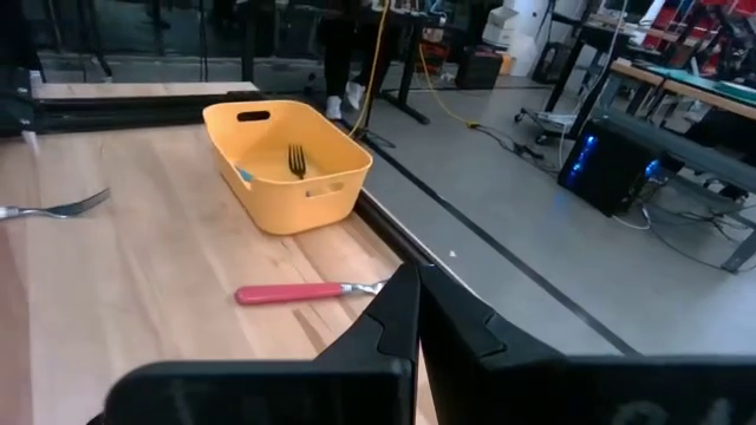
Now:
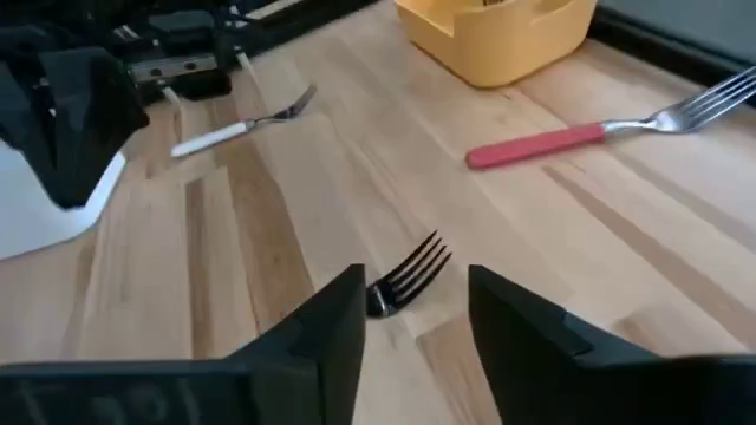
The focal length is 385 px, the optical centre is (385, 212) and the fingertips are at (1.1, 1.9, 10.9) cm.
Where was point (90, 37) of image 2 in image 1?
out of view
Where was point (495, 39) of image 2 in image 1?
[281, 202]
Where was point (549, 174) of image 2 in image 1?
[298, 318]
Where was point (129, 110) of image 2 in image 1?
out of view
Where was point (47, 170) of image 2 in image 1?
out of view
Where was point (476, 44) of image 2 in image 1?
[267, 201]
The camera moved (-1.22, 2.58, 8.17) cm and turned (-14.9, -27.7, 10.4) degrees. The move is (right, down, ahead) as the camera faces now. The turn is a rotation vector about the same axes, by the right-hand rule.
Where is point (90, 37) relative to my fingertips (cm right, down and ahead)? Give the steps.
In image 1: out of view, so can't triangulate
Depth by eye ≈ 21.3 cm
Right of the camera ≈ -16.6 cm
Down from the camera ≈ -9.8 cm
Offset = (right, down, depth) − fingertips = (-16.6, -9.8, 21.3) − (1.1, 1.9, 10.9) = (-17.7, -11.7, 10.4) cm
If I closed now, would that point be between the fingertips? no
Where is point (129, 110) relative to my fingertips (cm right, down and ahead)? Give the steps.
In image 1: out of view, so can't triangulate
Depth by eye ≈ 22.5 cm
Right of the camera ≈ -15.2 cm
Down from the camera ≈ -6.1 cm
Offset = (right, down, depth) − fingertips = (-15.2, -6.1, 22.5) − (1.1, 1.9, 10.9) = (-16.3, -8.0, 11.6) cm
If I closed now, would that point be between the fingertips? no
